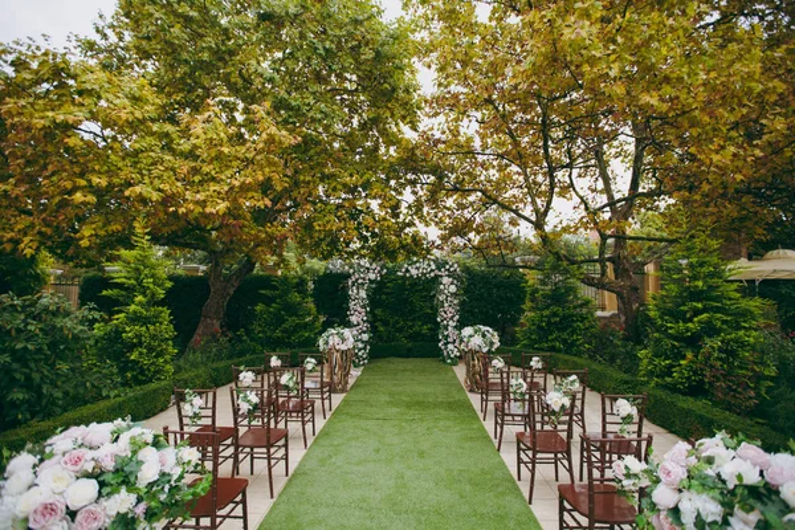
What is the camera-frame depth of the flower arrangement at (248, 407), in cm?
449.2
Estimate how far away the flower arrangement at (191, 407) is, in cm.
405.1
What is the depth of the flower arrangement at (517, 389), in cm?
512.5
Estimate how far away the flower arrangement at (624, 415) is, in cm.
368.4
